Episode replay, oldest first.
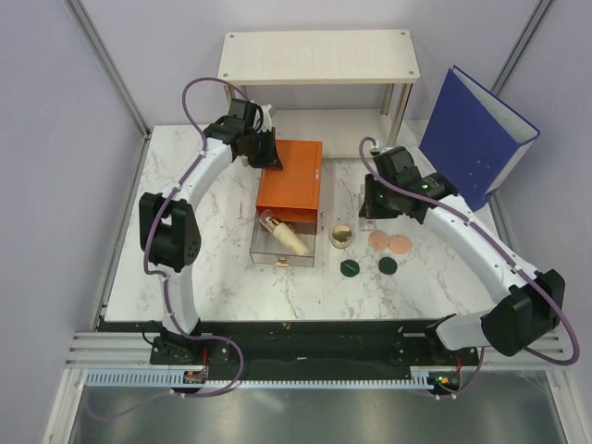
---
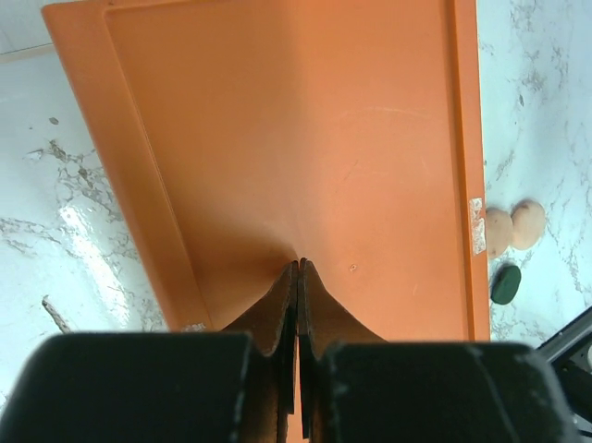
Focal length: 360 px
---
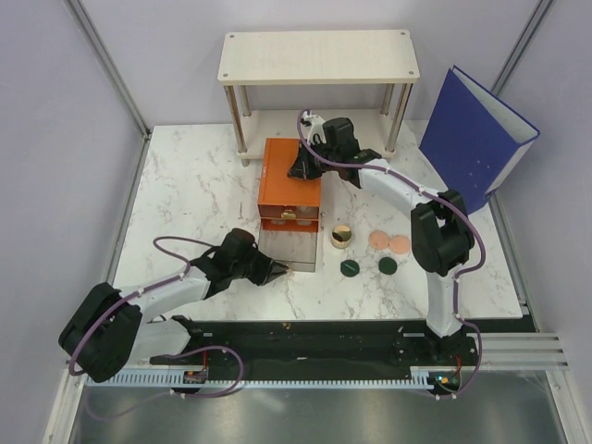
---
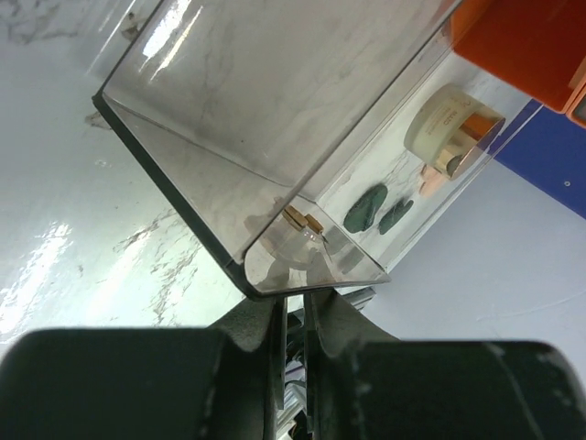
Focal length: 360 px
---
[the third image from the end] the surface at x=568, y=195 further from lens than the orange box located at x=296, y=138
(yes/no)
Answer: Yes
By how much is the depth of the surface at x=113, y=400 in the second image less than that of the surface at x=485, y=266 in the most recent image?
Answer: 686 mm
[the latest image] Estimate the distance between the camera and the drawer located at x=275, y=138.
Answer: 160 mm
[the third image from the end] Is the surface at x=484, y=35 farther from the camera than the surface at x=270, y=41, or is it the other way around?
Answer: The surface at x=484, y=35
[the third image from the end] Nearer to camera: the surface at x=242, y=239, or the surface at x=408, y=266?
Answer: The surface at x=242, y=239
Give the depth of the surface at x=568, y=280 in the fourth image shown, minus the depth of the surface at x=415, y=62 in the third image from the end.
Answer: 502 mm
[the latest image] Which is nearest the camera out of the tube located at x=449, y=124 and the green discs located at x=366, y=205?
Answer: The tube
